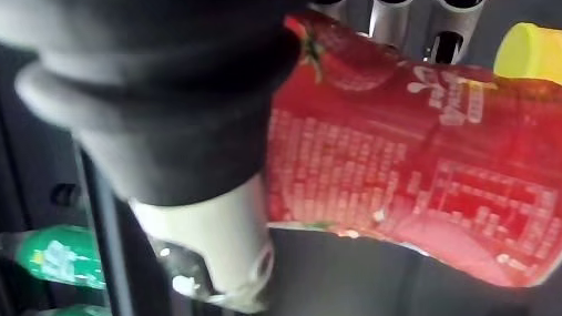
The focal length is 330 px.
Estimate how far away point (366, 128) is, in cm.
8.6
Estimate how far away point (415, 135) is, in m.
0.087
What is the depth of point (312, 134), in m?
0.086
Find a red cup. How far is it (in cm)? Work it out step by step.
Position in the image: (429, 186)
Edge pixels: (402, 245), (450, 67)
Span in the image = √((450 − 402)² + (245 − 67)²) = 184 px
Physical span ≈ 5.3 cm
Distance = focal length × physical span / span in the image = 330 × 5.3 / 184 = 9.5 cm
